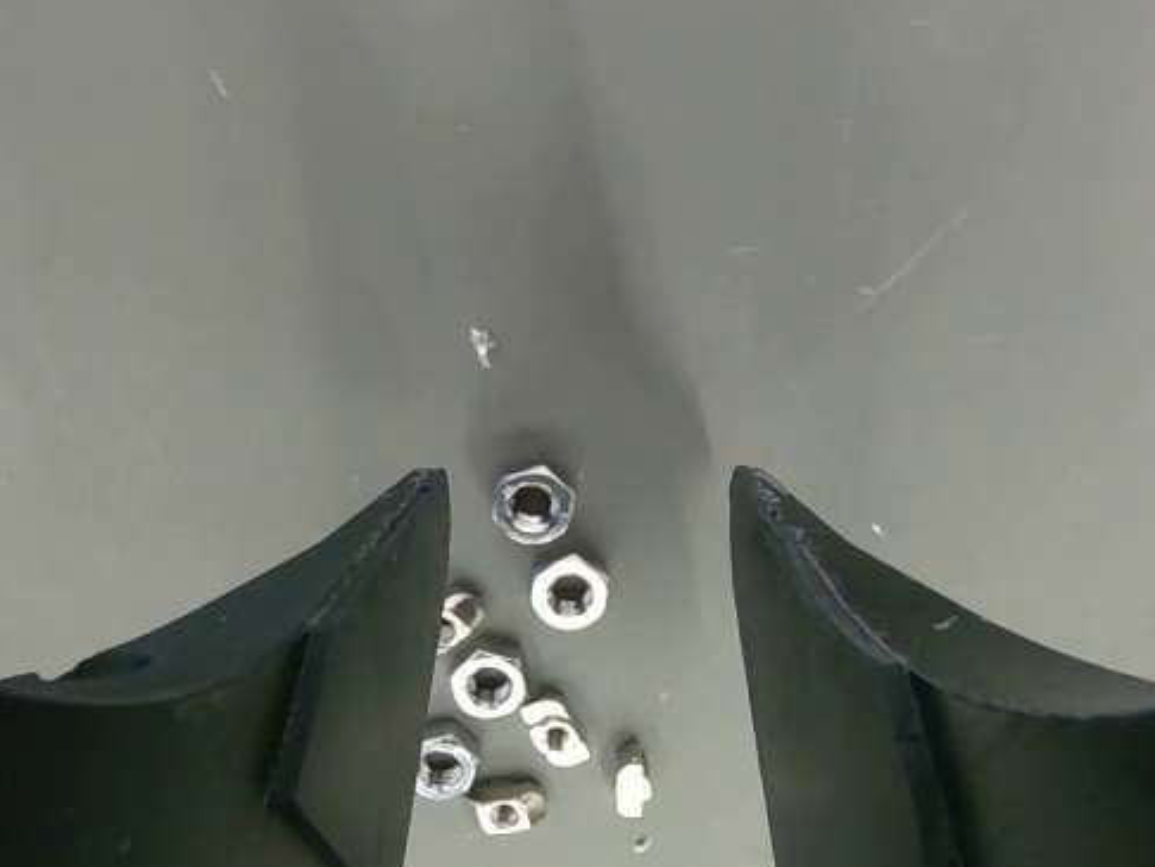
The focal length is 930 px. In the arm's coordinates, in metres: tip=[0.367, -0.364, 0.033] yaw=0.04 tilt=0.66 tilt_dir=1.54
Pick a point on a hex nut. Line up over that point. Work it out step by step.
Hex nut: at (533, 500)
Going straight down, the gripper lands at: (582, 465)
Error right in the image: about -0.008 m
Error up in the image: about -0.007 m
Image right, in the arm's axes = (cos(yaw), sin(yaw)) = (cos(0.04), sin(0.04)) = (0.999, 0.040)
Image up, in the arm's axes = (-sin(yaw), cos(yaw)) = (-0.040, 0.999)
Move = error right * image right + error up * image up = -0.008 * (0.999, 0.040) + (-0.007) * (-0.040, 0.999) = (-0.008, -0.007) m
Goal = tip + move = (0.367, -0.364) + (-0.008, -0.007) = (0.359, -0.371) m
Length of the move = sqrt((-0.008)^2 + (-0.007)^2) = 0.011 m
Lined up before the move (within 0.02 m)? 0.011 < 0.02, so yes
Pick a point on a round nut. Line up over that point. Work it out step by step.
Round nut: at (571, 590)
Going straight down, the gripper lands at: (582, 465)
Error right in the image: about -0.002 m
Error up in the image: about -0.025 m
Image right, in the arm's axes = (cos(yaw), sin(yaw)) = (cos(0.04), sin(0.04)) = (0.999, 0.040)
Image up, in the arm's axes = (-sin(yaw), cos(yaw)) = (-0.040, 0.999)
Move = error right * image right + error up * image up = -0.002 * (0.999, 0.040) + (-0.025) * (-0.040, 0.999) = (-0.001, -0.025) m
Goal = tip + move = (0.367, -0.364) + (-0.001, -0.025) = (0.366, -0.389) m
Length of the move = sqrt((-0.001)^2 + (-0.025)^2) = 0.025 m
Lined up before the move (within 0.02 m)? 0.025 >= 0.02, so no
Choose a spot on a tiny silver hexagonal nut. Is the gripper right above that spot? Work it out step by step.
Tiny silver hexagonal nut: at (507, 804)
Going straight down, the gripper lands at: (582, 465)
Error right in the image: about -0.015 m
Error up in the image: about -0.067 m
Image right, in the arm's axes = (cos(yaw), sin(yaw)) = (cos(0.04), sin(0.04)) = (0.999, 0.040)
Image up, in the arm's axes = (-sin(yaw), cos(yaw)) = (-0.040, 0.999)
Move = error right * image right + error up * image up = -0.015 * (0.999, 0.040) + (-0.067) * (-0.040, 0.999) = (-0.012, -0.068) m
Goal = tip + move = (0.367, -0.364) + (-0.012, -0.068) = (0.355, -0.432) m
Length of the move = sqrt((-0.012)^2 + (-0.068)^2) = 0.069 m
Lined up (within 0.02 m)? 0.069 >= 0.02, so no
